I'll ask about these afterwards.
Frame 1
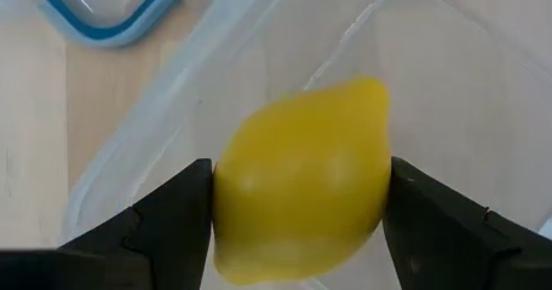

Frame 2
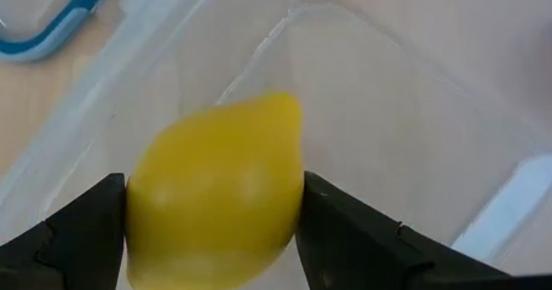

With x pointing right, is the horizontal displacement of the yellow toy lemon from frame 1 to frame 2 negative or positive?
negative

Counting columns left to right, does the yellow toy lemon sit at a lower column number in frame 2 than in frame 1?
yes

